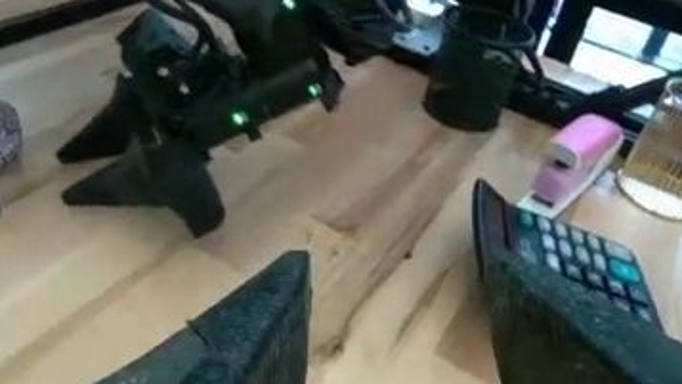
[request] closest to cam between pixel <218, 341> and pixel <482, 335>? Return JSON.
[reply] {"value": "pixel <218, 341>"}
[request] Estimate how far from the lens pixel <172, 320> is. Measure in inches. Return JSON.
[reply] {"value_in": 15}
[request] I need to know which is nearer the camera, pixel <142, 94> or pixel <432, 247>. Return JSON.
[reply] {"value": "pixel <142, 94>"}
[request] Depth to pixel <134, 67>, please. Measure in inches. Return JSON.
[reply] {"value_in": 16}
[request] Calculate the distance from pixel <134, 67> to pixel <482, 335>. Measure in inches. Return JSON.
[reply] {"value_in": 12}
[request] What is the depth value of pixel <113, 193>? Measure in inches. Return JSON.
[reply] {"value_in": 17}
